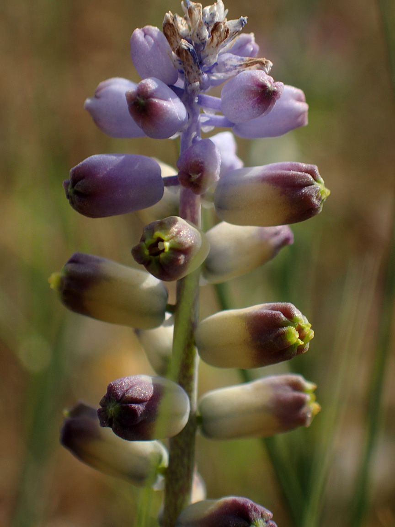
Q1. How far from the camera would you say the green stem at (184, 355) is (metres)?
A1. Somewhere near 0.06 m.

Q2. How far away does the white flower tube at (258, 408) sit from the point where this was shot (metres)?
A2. 0.06 m from the camera.

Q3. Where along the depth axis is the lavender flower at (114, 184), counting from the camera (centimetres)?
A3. 6 cm.

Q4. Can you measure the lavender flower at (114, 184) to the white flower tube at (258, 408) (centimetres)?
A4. Best guess: 2 cm.

